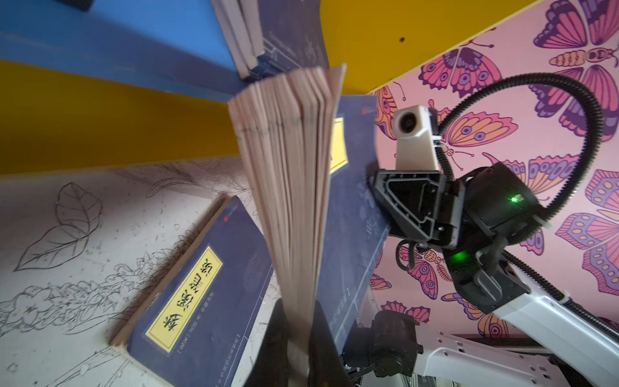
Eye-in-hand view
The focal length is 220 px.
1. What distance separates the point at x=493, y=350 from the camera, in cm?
About 35.6 centimeters.
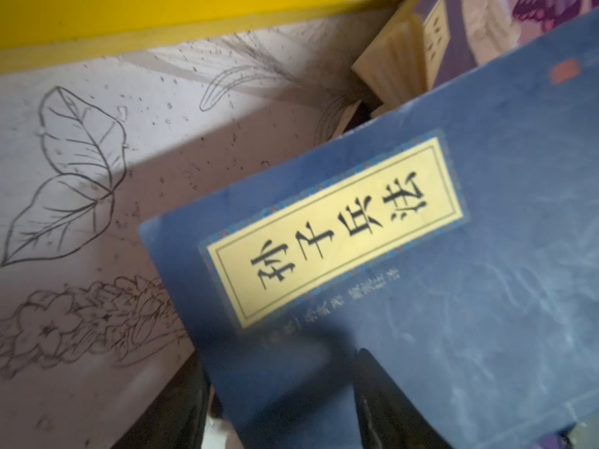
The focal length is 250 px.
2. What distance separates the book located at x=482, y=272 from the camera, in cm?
About 10.1 centimeters.
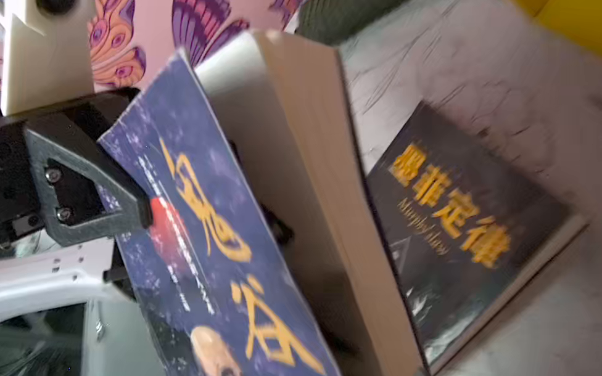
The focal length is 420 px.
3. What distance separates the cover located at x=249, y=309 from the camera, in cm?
About 15.3 centimeters.
